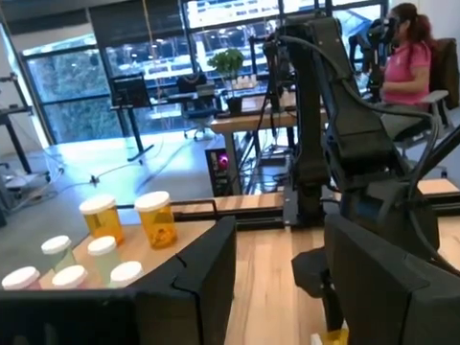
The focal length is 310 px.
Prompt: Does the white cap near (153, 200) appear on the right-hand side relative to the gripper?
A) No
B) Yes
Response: A

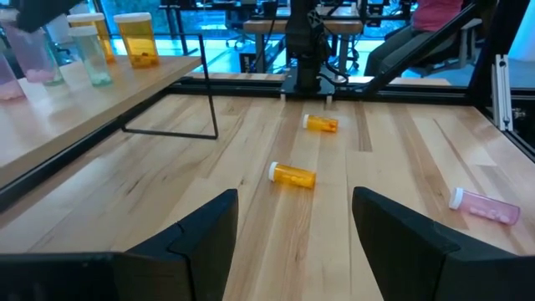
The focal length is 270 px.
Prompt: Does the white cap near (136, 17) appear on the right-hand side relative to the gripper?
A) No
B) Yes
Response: A

